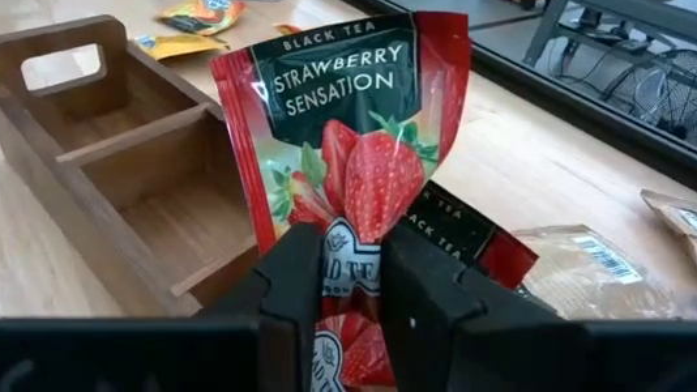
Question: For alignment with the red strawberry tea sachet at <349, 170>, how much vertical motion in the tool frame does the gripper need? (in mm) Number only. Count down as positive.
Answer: -19

